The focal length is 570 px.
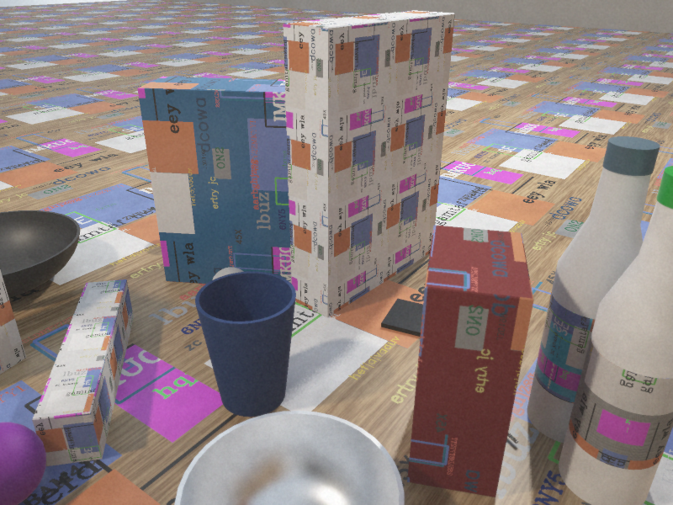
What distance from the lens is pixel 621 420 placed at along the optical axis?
357mm

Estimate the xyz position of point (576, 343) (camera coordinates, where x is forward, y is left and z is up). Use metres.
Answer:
(0.405, -0.171, -0.065)

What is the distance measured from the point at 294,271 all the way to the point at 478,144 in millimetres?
698

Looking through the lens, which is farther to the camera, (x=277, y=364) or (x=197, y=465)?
(x=277, y=364)

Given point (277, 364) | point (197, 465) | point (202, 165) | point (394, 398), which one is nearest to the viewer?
point (197, 465)

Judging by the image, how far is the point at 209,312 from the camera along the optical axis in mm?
462

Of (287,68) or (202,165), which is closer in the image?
(287,68)

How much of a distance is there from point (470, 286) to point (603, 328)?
3.59 inches

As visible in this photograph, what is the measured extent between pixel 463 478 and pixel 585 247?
0.180 metres

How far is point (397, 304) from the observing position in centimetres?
61.2

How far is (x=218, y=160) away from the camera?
58.6 cm

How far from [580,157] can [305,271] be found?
28.95 inches

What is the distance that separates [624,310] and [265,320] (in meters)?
0.236

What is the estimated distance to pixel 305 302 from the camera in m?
0.612

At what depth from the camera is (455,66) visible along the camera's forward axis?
202.7cm

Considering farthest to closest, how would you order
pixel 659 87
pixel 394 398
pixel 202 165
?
pixel 659 87 → pixel 202 165 → pixel 394 398

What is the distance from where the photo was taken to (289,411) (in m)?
0.395

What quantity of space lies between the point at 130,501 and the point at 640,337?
1.138ft

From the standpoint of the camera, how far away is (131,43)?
253.1 cm

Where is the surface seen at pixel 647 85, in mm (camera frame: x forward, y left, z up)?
(1746, -953, 512)

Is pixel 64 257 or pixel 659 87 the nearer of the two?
pixel 64 257

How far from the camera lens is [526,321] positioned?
331mm

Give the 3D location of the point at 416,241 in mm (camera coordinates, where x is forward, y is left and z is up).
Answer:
(694, -98, 13)
